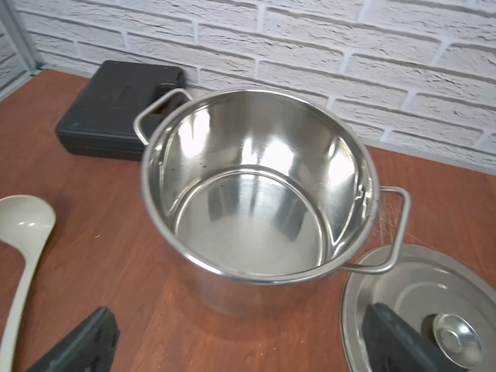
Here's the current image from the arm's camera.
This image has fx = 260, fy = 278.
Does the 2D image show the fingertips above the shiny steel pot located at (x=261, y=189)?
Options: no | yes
no
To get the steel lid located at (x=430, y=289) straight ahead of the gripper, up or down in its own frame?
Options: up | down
down
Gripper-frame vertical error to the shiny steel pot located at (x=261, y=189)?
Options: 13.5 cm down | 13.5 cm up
13.5 cm down
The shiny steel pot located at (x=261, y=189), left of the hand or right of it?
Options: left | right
right
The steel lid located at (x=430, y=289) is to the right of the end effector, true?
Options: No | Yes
Yes
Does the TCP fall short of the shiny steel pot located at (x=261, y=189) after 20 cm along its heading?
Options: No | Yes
Yes
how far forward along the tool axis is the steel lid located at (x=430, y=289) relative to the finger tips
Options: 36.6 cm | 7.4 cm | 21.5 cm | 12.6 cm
21.5 cm
